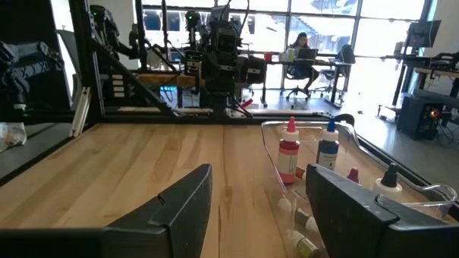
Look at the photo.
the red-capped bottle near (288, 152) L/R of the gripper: right
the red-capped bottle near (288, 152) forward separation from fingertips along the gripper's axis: 29.2 centimetres
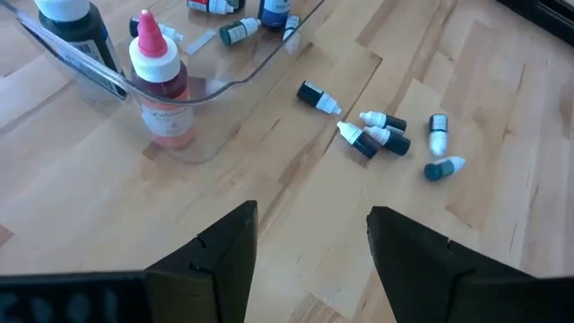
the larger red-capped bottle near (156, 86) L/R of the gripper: left
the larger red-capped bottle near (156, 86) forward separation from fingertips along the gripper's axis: 9.0 centimetres
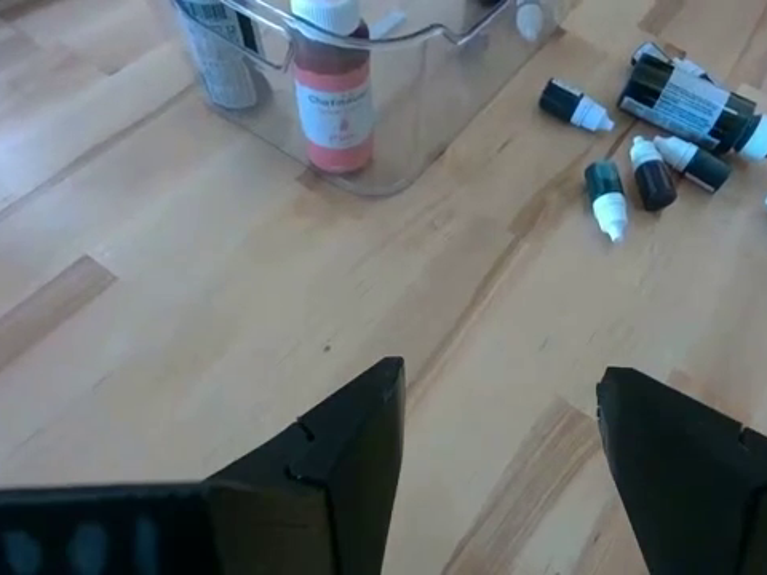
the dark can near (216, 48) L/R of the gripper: left
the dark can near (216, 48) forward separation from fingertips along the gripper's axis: 17.0 centimetres
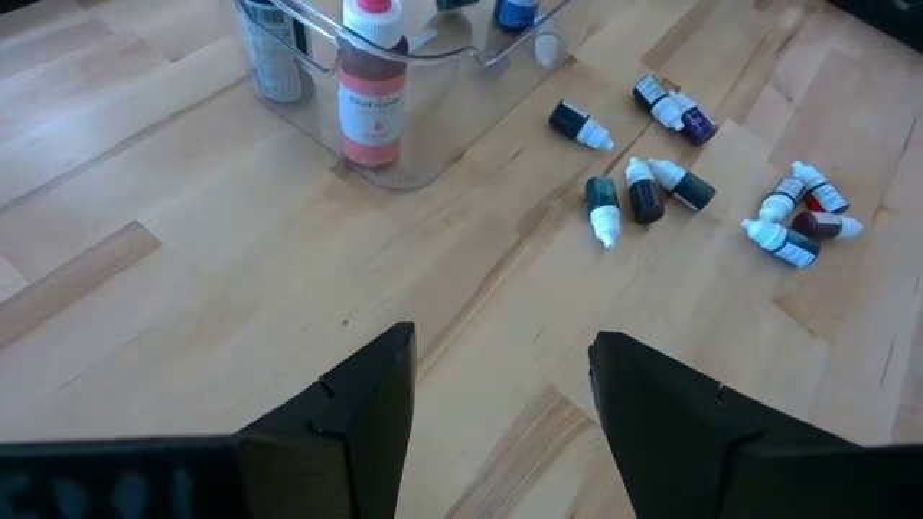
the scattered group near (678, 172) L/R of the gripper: right
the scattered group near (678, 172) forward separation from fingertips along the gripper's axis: 22.0 centimetres
